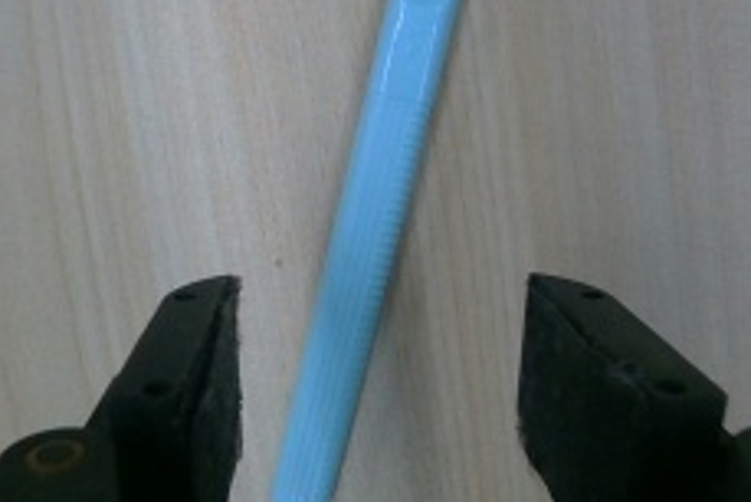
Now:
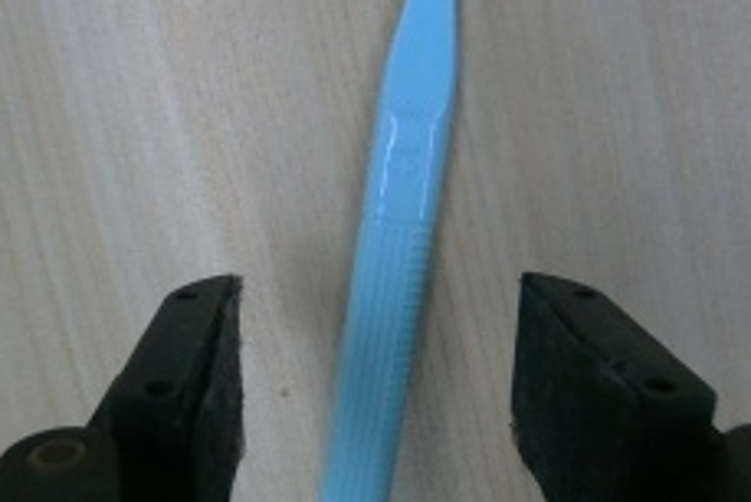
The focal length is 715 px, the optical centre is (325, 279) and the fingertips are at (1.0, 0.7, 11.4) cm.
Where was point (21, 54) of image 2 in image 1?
out of view
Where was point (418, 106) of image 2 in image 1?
out of view
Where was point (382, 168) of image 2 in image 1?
[388, 48]
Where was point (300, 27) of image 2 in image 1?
out of view
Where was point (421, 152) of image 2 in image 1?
[425, 35]
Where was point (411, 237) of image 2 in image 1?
[409, 114]
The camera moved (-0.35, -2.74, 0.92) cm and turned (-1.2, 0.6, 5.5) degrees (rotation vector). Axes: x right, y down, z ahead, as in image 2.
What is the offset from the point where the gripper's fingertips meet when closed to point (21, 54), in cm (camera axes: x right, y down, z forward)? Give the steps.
Same point in image 1: out of view, so can't triangulate
Depth by eye ≈ 13.2 cm
Right of the camera = (x - centre x) * depth / focal length = (21 - 325) * 13.2 / 715 = -5.6 cm
Down from the camera = (y - centre y) * depth / focal length = (54 - 279) * 13.2 / 715 = -4.2 cm
Offset = (right, down, depth) - fingertips = (-5.6, -4.2, 13.2) - (1.0, 0.7, 11.4) = (-6.6, -4.9, 1.8) cm
Is that point where the fingertips would close? no
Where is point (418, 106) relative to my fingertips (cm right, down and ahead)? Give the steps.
Same point in image 1: out of view, so can't triangulate
Depth by eye ≈ 11.9 cm
Right of the camera = (x - centre x) * depth / focal length = (418 - 325) * 11.9 / 715 = 1.5 cm
Down from the camera = (y - centre y) * depth / focal length = (106 - 279) * 11.9 / 715 = -2.9 cm
Offset = (right, down, depth) - fingertips = (1.5, -2.9, 11.9) - (1.0, 0.7, 11.4) = (0.5, -3.6, 0.5) cm
Is that point where the fingertips would close? no
